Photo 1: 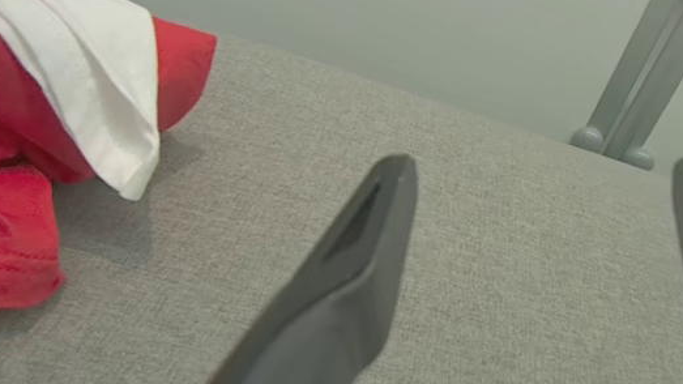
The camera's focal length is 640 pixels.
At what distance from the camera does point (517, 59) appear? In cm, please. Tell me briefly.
That's 70.5 cm.
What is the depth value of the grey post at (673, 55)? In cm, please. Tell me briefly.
About 65.0 cm from the camera.
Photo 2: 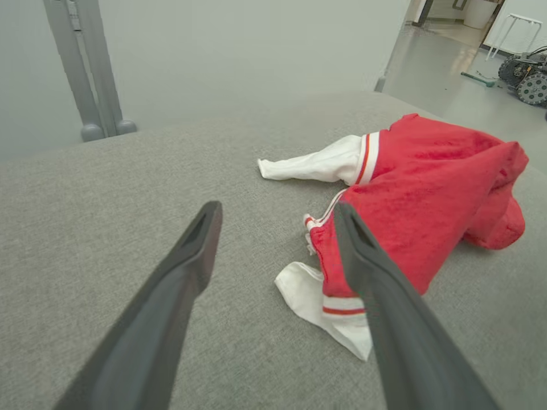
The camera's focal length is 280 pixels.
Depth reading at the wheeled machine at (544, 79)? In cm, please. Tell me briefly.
Depth: 206.4 cm.
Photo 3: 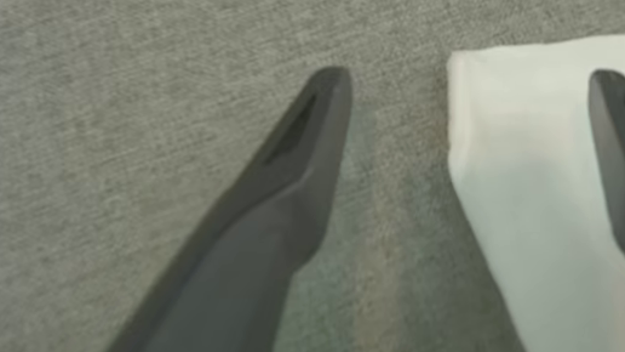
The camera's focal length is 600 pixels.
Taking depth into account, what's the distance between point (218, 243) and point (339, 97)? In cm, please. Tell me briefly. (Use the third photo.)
That's roughly 3.3 cm.
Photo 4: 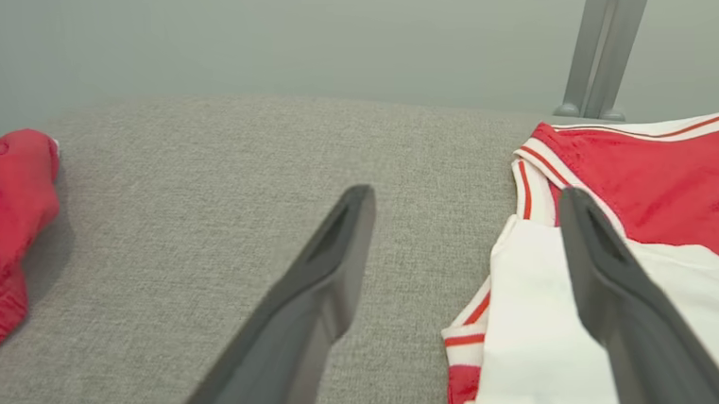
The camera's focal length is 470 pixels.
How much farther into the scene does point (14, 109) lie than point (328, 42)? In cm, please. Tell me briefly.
Roughly 17.8 cm farther from the camera.
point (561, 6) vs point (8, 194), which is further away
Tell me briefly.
It would be point (561, 6).
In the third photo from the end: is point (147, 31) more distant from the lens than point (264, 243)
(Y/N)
Y.
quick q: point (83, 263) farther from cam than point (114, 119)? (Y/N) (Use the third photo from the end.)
N.
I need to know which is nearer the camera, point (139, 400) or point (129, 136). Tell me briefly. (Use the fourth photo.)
Point (139, 400), I think.
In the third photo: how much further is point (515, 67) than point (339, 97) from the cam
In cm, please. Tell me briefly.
2.1 cm, approximately.
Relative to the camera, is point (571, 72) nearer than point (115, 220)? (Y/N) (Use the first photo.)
N.
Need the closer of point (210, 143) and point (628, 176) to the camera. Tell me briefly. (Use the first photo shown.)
Point (210, 143) is the nearer one.
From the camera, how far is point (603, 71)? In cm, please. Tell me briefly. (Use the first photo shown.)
The depth is 68.6 cm.
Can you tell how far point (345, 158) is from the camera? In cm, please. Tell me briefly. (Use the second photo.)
Point (345, 158) sits about 27.2 cm away.
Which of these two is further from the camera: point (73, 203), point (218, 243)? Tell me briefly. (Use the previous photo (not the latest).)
The farther one is point (73, 203).
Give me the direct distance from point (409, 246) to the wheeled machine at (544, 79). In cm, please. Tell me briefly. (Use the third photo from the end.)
It comes to 292.7 cm.
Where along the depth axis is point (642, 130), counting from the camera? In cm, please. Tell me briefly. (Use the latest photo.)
Depth: 29.3 cm.
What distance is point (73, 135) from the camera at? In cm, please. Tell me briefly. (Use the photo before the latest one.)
About 13.0 cm.
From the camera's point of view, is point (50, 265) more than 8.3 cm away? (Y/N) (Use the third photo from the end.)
Y.
